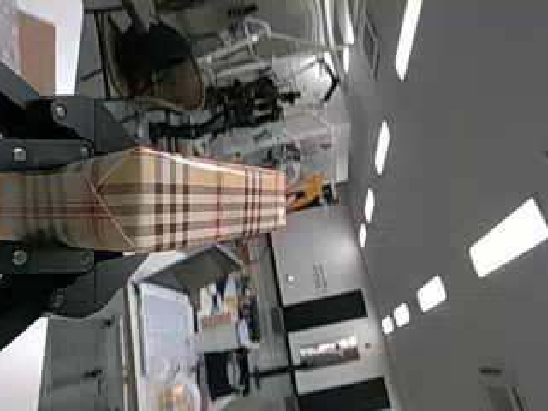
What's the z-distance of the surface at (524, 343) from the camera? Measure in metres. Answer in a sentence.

In this image, the depth of the surface at (524, 343) is roughly 2.82 meters.

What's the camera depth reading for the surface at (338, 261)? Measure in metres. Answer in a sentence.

Relative to the camera, the surface at (338, 261) sits at a depth of 7.41 meters.

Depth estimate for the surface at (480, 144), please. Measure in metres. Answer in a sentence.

From where the picture was taken, the surface at (480, 144) is about 2.95 meters away.

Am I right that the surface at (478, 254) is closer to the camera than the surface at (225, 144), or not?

Yes

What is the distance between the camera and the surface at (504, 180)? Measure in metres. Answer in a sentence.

The image puts the surface at (504, 180) at a depth of 2.70 meters.

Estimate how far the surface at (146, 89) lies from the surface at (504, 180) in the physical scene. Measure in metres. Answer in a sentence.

The surface at (504, 180) and the surface at (146, 89) are 2.58 meters apart.

